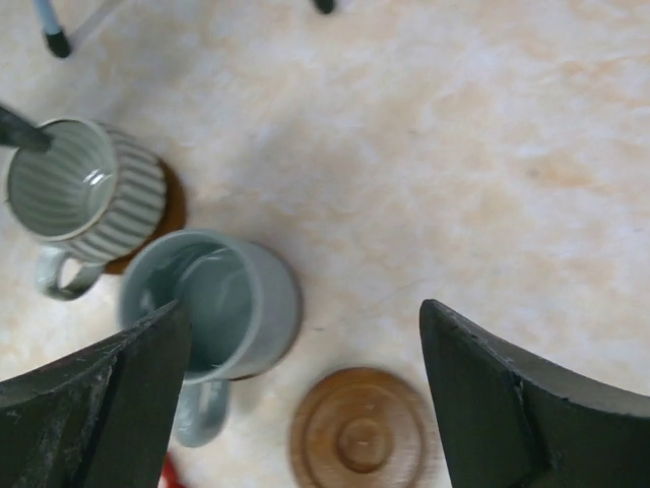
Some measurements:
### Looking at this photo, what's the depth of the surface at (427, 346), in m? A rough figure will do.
0.14

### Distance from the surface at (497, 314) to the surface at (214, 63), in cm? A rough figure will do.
32

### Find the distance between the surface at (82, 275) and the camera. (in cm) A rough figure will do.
32

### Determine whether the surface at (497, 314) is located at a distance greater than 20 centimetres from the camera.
yes

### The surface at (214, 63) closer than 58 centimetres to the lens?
yes

